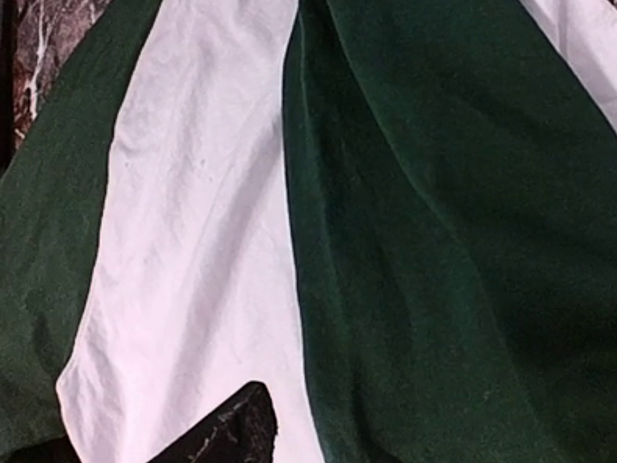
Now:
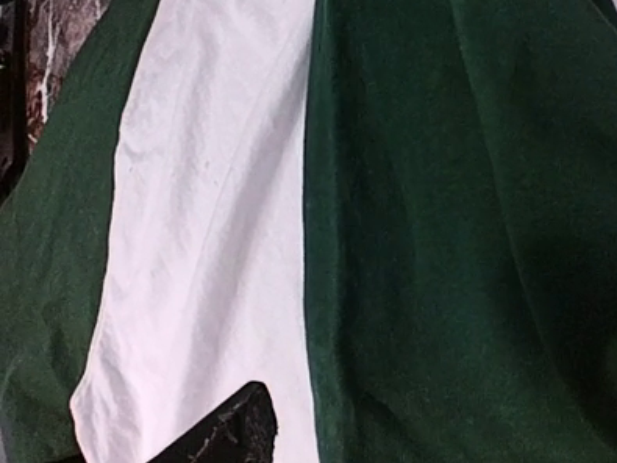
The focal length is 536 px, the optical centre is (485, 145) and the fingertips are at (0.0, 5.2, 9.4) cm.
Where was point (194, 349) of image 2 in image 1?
[188, 329]
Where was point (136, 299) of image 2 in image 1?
[127, 286]
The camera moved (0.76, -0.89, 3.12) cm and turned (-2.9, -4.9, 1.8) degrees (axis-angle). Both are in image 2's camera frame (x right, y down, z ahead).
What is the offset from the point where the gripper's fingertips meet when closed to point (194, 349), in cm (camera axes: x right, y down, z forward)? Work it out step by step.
Match in image 1: (188, 329)
Lens distortion: significant, but it mostly cancels in the depth
Without the rotation = (188, 329) rotated by (2.9, 4.9, -1.8) degrees = (254, 300)
Disparity in x = 254 - 194 = 60 px
Pixels from centre = 254 - 485 = -231 px
Depth = (focal length * move right - pixels from centre * move ahead) / disparity = (536 * 0.76 - (-231) * 3.12) / 60 = (407.36 - (-720.72)) / 60 = 1128.08 / 60 = 18.8 cm
Right of the camera ≈ -12.1 cm
Down from the camera ≈ 8.4 cm
From the fingertips = (right, down, depth) - fingertips = (-12.1, 8.4, 18.8) - (0.0, 5.2, 9.4) = (-12.1, 3.2, 9.4) cm
Would the fingertips close on that exact spot? no
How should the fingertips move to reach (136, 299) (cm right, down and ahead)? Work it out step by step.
Match in image 1: (127, 286)
Lens distortion: significant, but it mostly cancels in the depth
Without the rotation = (127, 286) rotated by (2.9, 4.9, -1.8) degrees = (197, 261)
Disparity in x = 197 - 136 = 61 px
Pixels from centre = 197 - 485 = -288 px
Depth = (focal length * move right - pixels from centre * move ahead) / disparity = (536 * 0.76 - (-288) * 3.12) / 61 = (407.36 - (-898.56)) / 61 = 1305.92 / 61 = 21.4 cm
Right of the camera ≈ -16.9 cm
Down from the camera ≈ 7.5 cm
From the fingertips = (right, down, depth) - fingertips = (-16.9, 7.5, 21.4) - (0.0, 5.2, 9.4) = (-16.9, 2.3, 12.0) cm
Would the fingertips close on that exact spot? no
